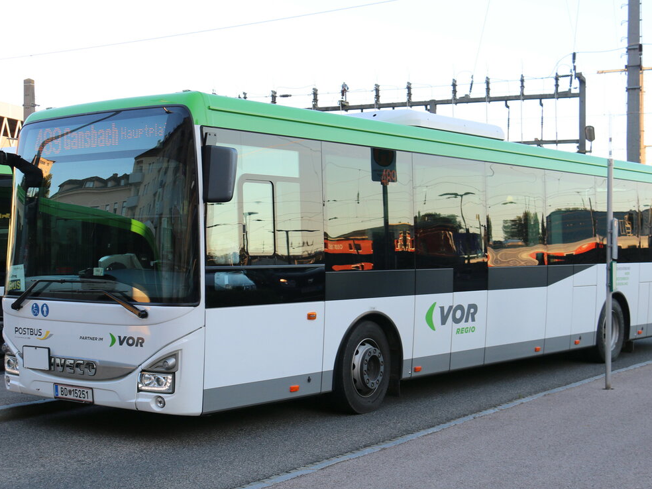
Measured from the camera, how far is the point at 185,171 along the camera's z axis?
23.2 feet

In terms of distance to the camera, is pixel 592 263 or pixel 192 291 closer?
pixel 192 291

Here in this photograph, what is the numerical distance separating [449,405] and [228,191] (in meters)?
4.23

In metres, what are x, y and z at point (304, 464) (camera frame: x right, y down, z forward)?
(-0.17, 1.77, 6.85)

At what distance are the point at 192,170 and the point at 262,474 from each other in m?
2.51

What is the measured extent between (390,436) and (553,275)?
4.88 meters

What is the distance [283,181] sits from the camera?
791 cm

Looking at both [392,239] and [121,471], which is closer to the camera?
[121,471]

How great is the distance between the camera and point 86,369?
7351mm

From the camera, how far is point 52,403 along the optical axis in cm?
873

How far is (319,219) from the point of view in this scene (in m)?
8.26

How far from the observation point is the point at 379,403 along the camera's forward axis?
910 cm

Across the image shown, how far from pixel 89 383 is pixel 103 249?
1.17 meters

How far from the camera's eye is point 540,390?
10906 millimetres

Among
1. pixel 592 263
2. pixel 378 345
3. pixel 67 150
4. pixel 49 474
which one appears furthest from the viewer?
pixel 592 263

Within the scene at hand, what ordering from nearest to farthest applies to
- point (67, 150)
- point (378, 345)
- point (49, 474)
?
point (49, 474) → point (67, 150) → point (378, 345)

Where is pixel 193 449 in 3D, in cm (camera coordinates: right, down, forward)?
(-114, 176, 730)

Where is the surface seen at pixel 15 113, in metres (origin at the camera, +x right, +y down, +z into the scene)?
(-26.22, -11.05, 71.61)

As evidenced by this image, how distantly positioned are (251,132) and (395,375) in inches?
131

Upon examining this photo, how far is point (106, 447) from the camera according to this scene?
23.9ft

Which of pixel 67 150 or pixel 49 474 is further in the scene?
pixel 67 150

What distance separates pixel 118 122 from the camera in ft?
24.2

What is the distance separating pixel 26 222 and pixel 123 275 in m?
1.31
